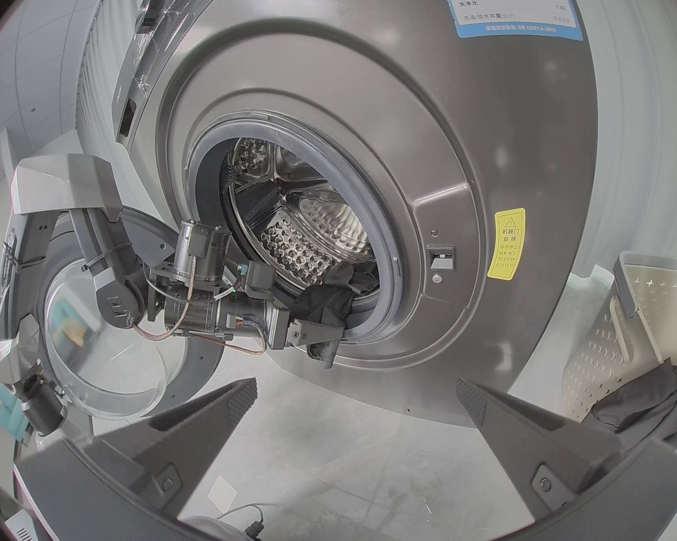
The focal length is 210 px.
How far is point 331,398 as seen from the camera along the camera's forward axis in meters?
0.555

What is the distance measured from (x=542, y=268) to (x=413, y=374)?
0.783ft

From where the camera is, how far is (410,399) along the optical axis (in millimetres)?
359

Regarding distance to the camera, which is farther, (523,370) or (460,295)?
(523,370)

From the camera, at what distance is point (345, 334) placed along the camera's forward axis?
1.000 feet

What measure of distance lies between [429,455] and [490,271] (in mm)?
480

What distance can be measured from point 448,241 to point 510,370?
7.38 inches

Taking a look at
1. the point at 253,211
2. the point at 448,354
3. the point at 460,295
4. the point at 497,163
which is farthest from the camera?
the point at 253,211

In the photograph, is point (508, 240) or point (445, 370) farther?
point (445, 370)

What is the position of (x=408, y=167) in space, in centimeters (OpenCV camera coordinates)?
(4.5, -6.7, 12.6)

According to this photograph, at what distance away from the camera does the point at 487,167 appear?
97mm

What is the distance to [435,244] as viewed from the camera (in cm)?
15.2

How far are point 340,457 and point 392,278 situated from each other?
0.506m

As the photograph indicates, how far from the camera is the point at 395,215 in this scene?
0.156m

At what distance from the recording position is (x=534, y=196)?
9.0cm

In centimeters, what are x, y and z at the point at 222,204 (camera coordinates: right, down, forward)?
(-20.1, -11.3, 33.7)

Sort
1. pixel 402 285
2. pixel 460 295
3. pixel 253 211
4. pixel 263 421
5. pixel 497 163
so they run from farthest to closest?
pixel 263 421
pixel 253 211
pixel 402 285
pixel 460 295
pixel 497 163

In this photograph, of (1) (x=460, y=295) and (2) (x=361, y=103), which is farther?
(1) (x=460, y=295)

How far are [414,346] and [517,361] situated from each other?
0.401ft

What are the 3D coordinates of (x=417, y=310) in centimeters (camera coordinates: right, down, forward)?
(8.0, 4.1, 20.6)

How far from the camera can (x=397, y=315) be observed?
22.4 centimetres

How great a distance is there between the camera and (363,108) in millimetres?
113

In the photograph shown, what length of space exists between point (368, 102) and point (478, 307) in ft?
0.584
